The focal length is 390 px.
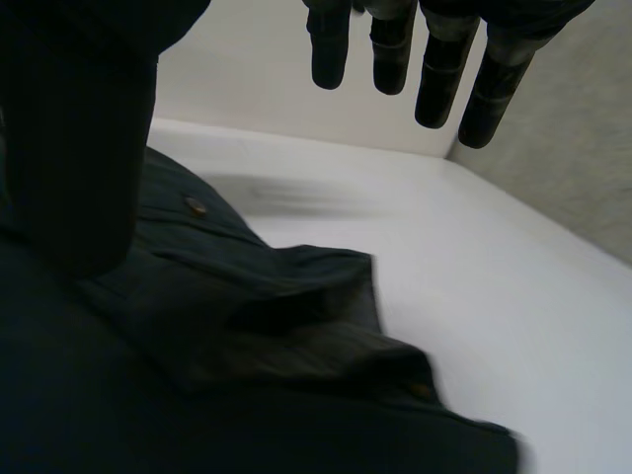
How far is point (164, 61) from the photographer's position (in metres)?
0.538

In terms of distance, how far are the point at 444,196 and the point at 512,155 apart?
25.3 cm

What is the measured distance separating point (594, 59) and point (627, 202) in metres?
0.250

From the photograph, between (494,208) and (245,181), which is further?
(494,208)

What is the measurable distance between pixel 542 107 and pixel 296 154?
1.605ft

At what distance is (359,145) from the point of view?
0.783 m

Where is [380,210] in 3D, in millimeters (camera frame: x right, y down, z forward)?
(87, -29, 497)

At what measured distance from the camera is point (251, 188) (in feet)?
1.457

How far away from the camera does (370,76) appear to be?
2.327ft

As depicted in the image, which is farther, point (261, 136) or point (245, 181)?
point (261, 136)

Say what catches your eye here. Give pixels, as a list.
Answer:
- small button [197,206]
- shorts [247,325]

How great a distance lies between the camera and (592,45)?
0.656 meters

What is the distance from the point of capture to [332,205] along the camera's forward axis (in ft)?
1.533

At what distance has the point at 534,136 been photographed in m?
0.742

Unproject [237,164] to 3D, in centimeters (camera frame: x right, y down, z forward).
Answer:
(-9.6, -8.9, 49.9)

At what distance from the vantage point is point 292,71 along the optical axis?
25.13 inches

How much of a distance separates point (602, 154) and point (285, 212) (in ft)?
1.872

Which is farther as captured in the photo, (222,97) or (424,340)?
(222,97)
